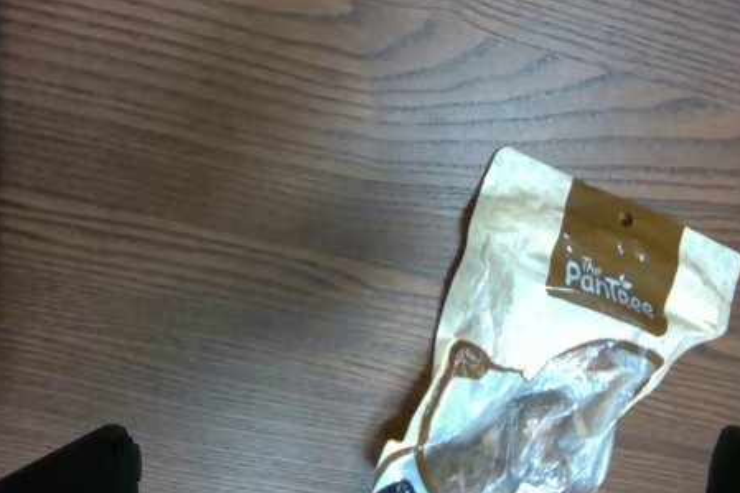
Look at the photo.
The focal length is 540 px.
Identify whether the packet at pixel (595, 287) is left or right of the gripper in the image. right
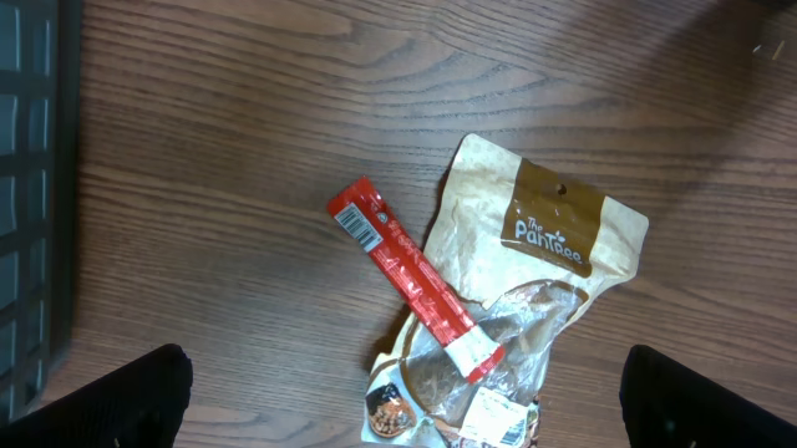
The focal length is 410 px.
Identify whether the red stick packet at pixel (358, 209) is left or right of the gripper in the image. left
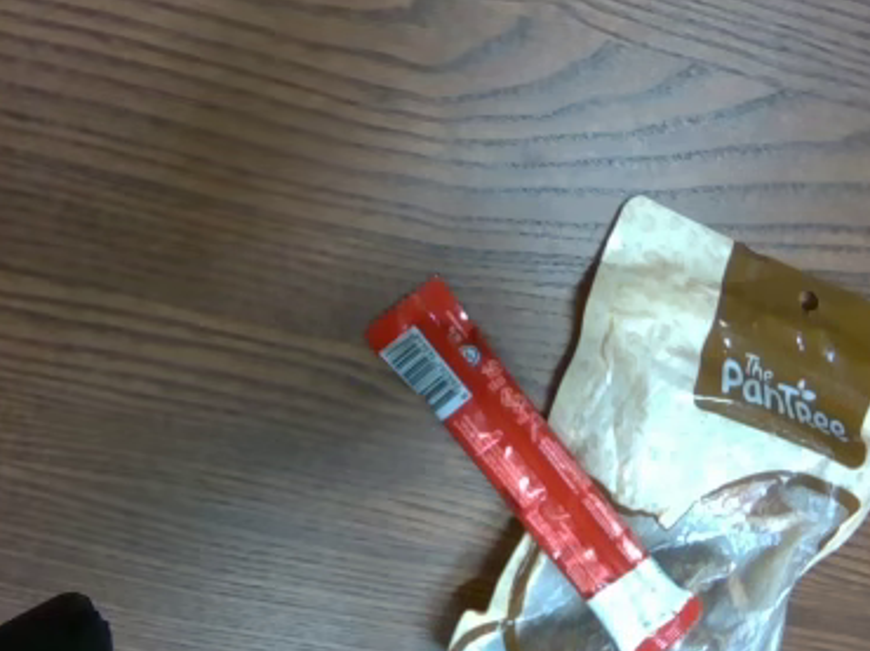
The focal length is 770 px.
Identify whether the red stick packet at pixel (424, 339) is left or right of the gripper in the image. left
